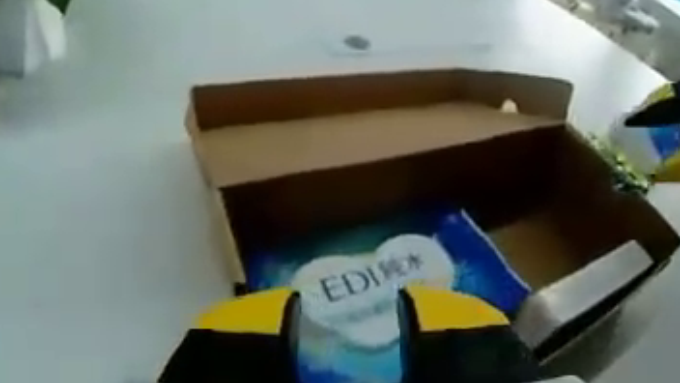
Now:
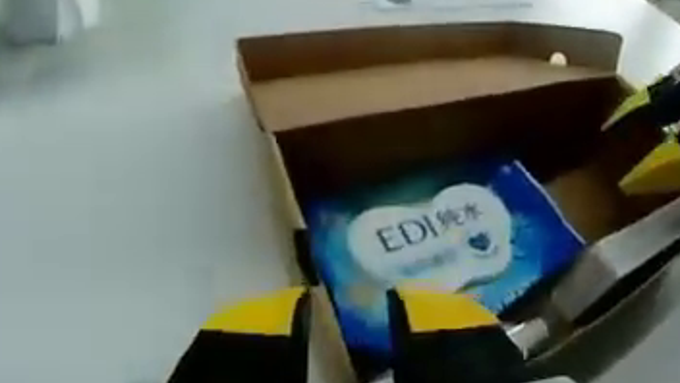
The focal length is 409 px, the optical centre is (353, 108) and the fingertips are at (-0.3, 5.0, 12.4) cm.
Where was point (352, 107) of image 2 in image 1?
[299, 159]
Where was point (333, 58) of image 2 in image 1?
[283, 107]
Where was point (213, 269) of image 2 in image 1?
[158, 312]
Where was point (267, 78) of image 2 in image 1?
[217, 126]
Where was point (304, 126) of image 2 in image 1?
[249, 181]
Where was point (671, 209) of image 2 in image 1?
[618, 254]
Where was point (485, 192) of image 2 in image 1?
[430, 242]
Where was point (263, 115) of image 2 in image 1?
[210, 167]
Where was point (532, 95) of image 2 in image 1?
[479, 146]
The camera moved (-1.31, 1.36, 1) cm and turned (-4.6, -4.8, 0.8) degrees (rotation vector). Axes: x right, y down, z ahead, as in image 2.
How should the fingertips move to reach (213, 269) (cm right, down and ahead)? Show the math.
Match in image 1: (158, 312)
Lens distortion: too large to triangulate
Depth by eye ≈ 23.5 cm
Right of the camera ≈ -8.9 cm
Down from the camera ≈ 10.2 cm
From the fingertips = (right, down, depth) - fingertips = (-8.9, 10.2, 23.5) - (-0.3, 5.0, 12.4) = (-8.6, 5.2, 11.1) cm
If I closed now, would that point be between the fingertips? no
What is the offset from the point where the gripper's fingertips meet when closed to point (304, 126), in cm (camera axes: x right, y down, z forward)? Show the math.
Match in image 1: (249, 181)
Lens distortion: too large to triangulate
Depth by eye ≈ 21.5 cm
Right of the camera = (x - centre x) · depth / focal length = (304 - 353) · 21.5 / 409 = -2.6 cm
Down from the camera = (y - centre y) · depth / focal length = (126 - 108) · 21.5 / 409 = 0.9 cm
From the fingertips = (right, down, depth) - fingertips = (-2.6, 0.9, 21.5) - (-0.3, 5.0, 12.4) = (-2.3, -4.1, 9.1) cm
If I closed now, would that point be between the fingertips? no
